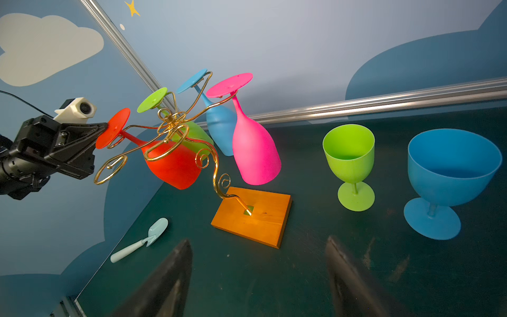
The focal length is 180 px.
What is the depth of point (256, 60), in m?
0.567
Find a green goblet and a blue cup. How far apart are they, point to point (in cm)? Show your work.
Green goblet: pixel (349, 141), depth ≈ 35.4 cm
Blue cup: pixel (455, 160), depth ≈ 26.3 cm
Difference across the image ≈ 11.3 cm
Depth difference = 35.4 - 26.3 = 9.1 cm
Total distance = √(difference across the image² + depth difference²) = √(11.3² + 9.1²) = 14.5 cm
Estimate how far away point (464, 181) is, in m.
0.207
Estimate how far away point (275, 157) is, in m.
0.322
